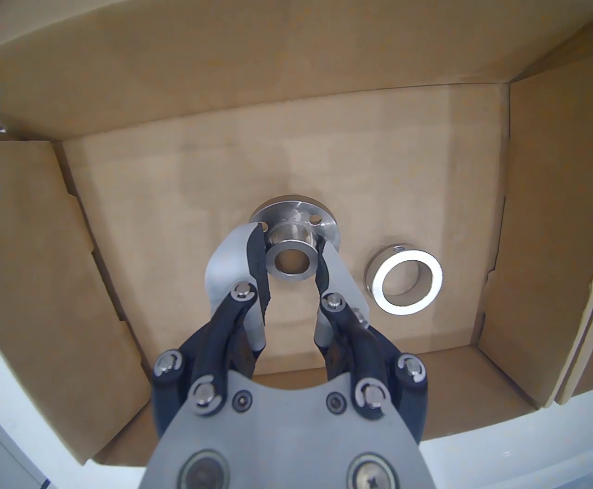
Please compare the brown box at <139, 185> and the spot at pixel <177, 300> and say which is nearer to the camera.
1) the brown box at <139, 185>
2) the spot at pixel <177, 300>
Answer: 1) the brown box at <139, 185>
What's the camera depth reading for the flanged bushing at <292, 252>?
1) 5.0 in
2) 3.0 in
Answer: 1) 5.0 in
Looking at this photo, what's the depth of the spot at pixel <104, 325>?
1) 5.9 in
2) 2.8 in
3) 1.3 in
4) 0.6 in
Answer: 1) 5.9 in
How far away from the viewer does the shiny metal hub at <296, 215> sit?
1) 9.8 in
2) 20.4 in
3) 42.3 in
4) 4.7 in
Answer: 4) 4.7 in
